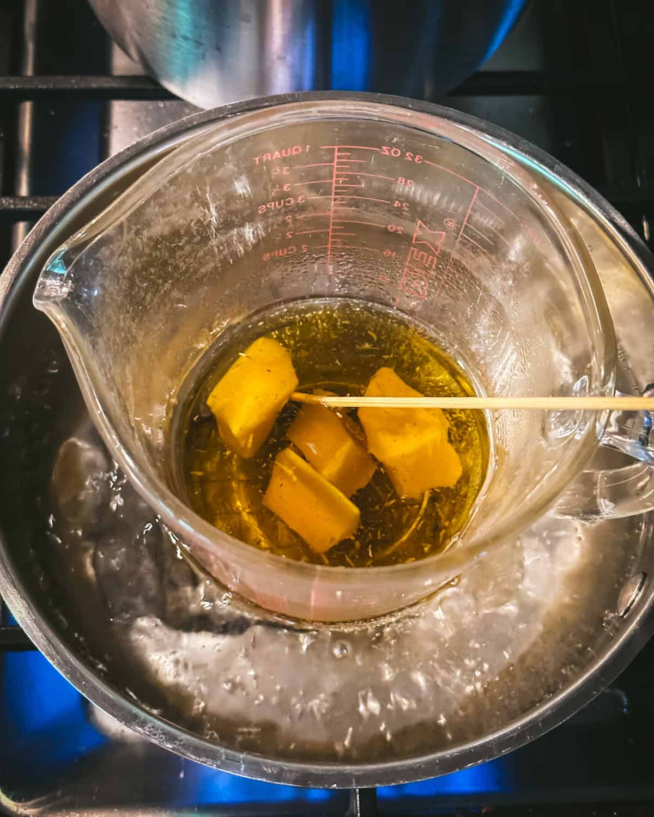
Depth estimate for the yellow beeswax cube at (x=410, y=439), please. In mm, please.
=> 342 millimetres
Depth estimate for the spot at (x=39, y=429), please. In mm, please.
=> 335 millimetres
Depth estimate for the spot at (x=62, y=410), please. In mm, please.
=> 339 millimetres
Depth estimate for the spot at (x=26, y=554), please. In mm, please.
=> 316 millimetres
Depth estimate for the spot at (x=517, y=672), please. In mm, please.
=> 314 millimetres
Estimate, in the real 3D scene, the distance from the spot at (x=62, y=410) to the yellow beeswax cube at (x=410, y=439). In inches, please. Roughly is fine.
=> 4 inches
